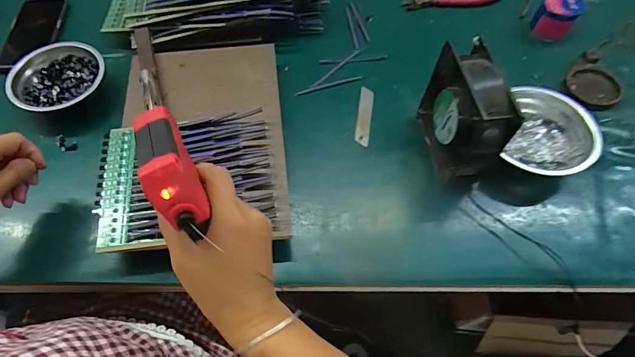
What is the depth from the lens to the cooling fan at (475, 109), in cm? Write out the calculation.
Edge pixels: (444, 42), (497, 162)
True size across the view ≈ 14.8 cm
Size in pixels = √((497 - 444)² + (162 - 42)²) = 131 px
Focal length ≈ 380 px
Distance = focal length × true size / size in pixels = 380 × 14.8 / 131 = 42.9 cm
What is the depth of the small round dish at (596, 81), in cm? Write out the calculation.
Edge pixels: (569, 68), (618, 102)
True size across the view ≈ 7.9 cm
Size in pixels = √((618 - 569)² + (102 - 68)²) = 60 px
Distance = focal length × true size / size in pixels = 380 × 7.9 / 60 = 50.0 cm
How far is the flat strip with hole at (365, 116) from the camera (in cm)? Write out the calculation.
Edge pixels: (368, 88), (361, 146)
True size across the view ≈ 7.9 cm
Size in pixels = √((368 - 361)² + (146 - 88)²) = 58 px
Distance = focal length × true size / size in pixels = 380 × 7.9 / 58 = 51.8 cm
